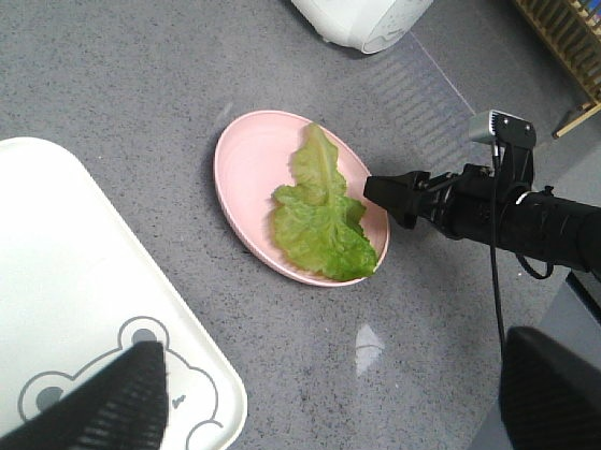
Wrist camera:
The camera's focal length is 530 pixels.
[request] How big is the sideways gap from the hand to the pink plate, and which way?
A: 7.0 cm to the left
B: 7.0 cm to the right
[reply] A: 7.0 cm to the left
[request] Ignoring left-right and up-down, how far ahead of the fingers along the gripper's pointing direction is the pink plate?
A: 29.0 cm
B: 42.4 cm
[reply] B: 42.4 cm
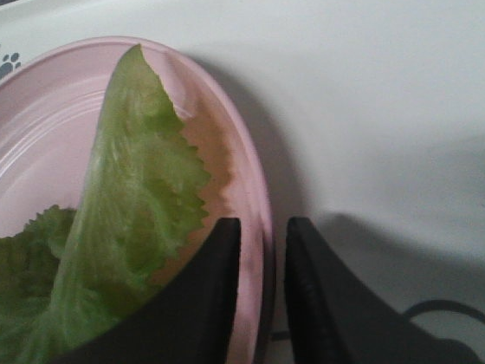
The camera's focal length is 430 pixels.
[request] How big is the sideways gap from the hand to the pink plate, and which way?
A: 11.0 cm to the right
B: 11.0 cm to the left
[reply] B: 11.0 cm to the left
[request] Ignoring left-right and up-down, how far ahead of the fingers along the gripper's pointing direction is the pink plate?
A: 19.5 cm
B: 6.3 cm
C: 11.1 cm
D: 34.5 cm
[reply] C: 11.1 cm
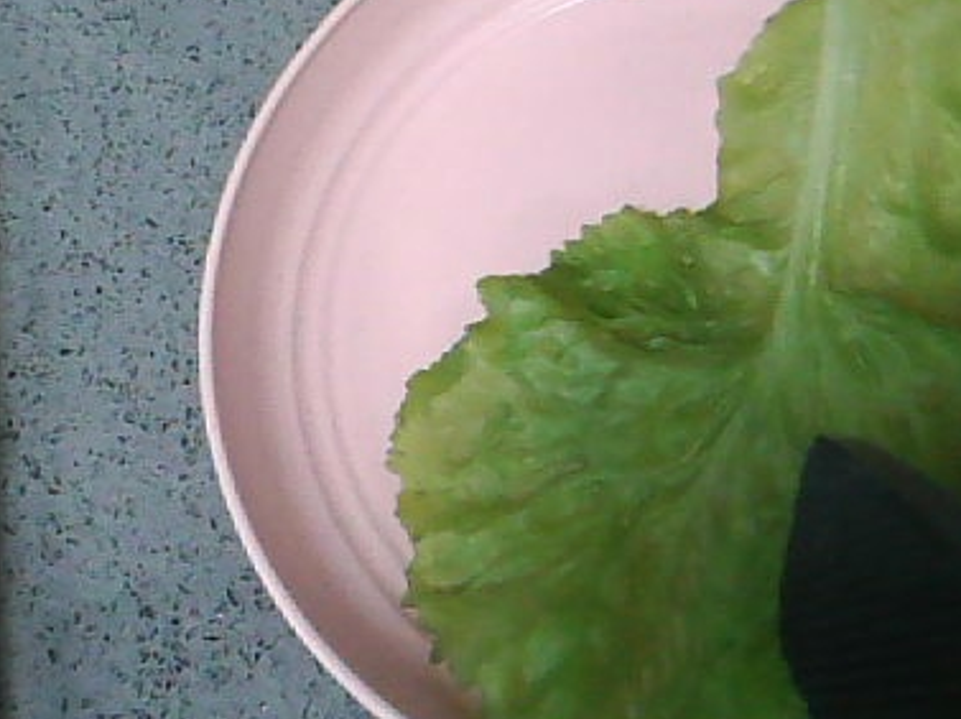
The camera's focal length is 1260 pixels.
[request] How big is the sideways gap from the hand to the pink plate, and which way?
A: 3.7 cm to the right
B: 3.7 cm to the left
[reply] A: 3.7 cm to the right
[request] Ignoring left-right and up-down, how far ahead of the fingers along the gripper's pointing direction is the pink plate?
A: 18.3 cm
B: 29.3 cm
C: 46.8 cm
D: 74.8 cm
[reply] A: 18.3 cm
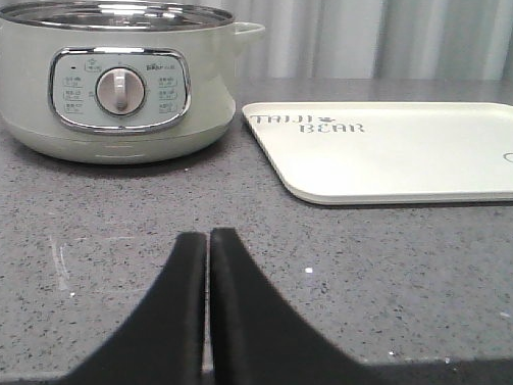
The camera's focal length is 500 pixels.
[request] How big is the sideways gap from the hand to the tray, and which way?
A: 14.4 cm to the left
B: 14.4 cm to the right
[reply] B: 14.4 cm to the right
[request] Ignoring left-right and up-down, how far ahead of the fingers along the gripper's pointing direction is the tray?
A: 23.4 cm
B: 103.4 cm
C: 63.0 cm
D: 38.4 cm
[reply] D: 38.4 cm
